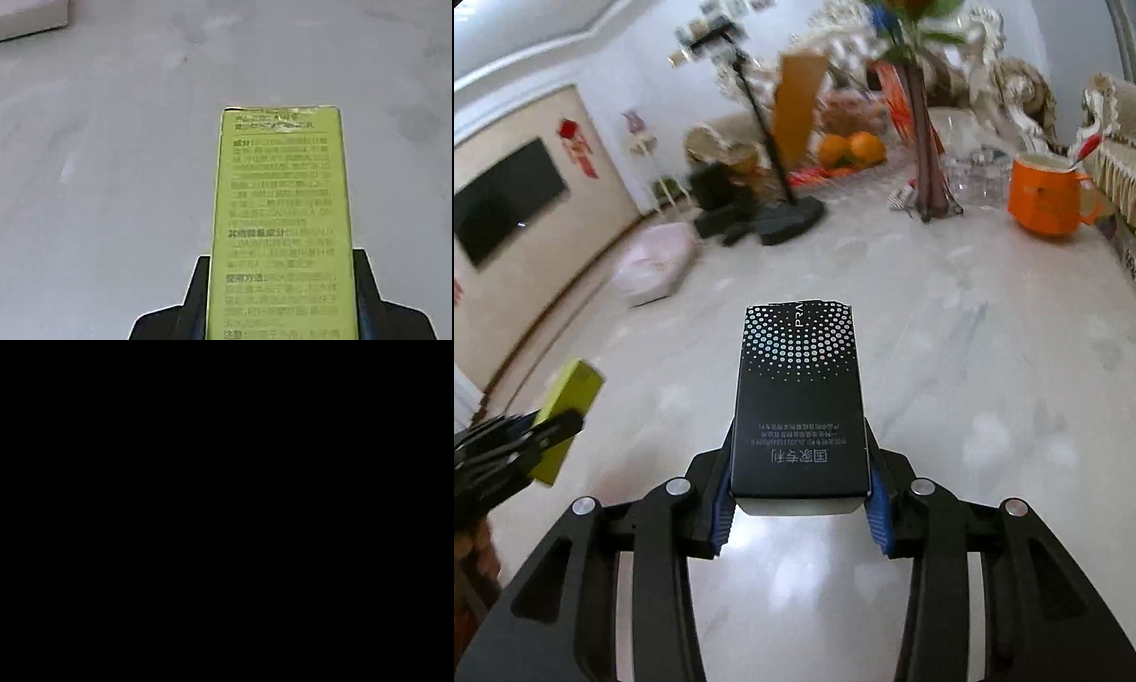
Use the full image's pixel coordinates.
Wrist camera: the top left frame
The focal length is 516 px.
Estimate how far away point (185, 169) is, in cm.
23.2
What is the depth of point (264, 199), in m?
0.109
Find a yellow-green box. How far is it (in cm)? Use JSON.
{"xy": [281, 267], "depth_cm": 10.0}
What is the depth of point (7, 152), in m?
0.230
